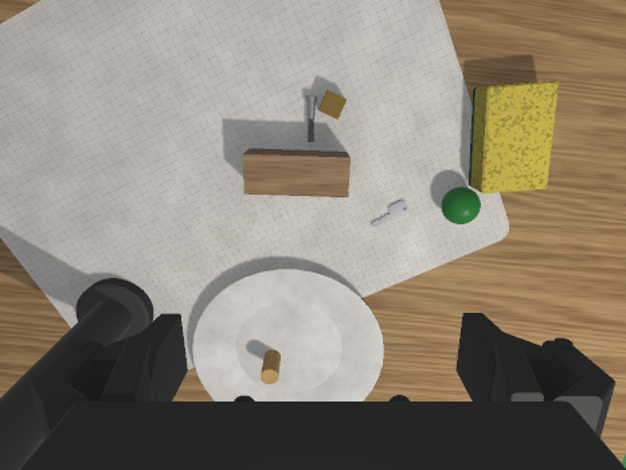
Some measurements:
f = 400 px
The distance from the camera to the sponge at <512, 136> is 41 cm.
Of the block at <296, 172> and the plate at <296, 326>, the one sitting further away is the plate.
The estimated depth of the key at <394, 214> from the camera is 47 cm.
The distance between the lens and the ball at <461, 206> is 43 cm.
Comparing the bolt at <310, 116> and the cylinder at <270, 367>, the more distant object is the cylinder.
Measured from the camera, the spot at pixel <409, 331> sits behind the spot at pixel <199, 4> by 13 cm.
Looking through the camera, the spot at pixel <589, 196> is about 47 cm away.
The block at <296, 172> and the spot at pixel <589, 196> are 35 cm apart.
